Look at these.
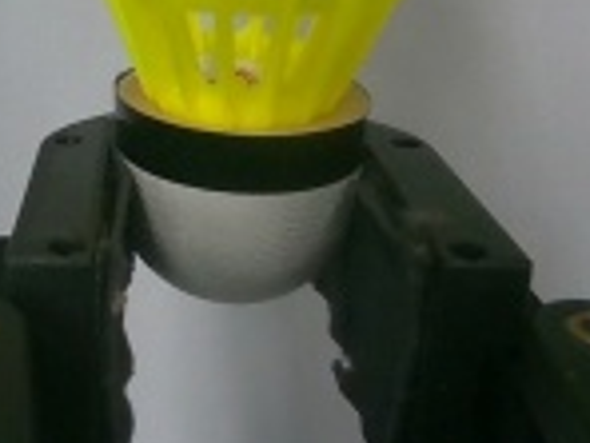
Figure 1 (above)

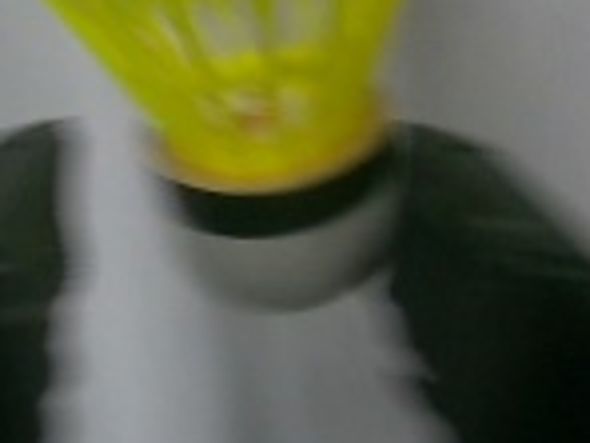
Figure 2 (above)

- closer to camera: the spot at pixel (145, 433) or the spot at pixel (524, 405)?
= spot at pixel (524, 405)
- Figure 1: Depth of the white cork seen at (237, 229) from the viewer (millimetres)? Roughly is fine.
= 84
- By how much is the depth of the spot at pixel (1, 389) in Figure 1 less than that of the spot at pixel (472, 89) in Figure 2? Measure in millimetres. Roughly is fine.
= 150
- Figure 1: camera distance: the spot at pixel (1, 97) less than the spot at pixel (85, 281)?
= no
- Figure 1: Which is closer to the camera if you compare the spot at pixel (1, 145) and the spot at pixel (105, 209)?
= spot at pixel (105, 209)
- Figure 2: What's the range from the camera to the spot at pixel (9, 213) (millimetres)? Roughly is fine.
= 83
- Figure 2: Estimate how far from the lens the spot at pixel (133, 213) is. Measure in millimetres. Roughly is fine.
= 192
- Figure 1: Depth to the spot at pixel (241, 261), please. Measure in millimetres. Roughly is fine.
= 87
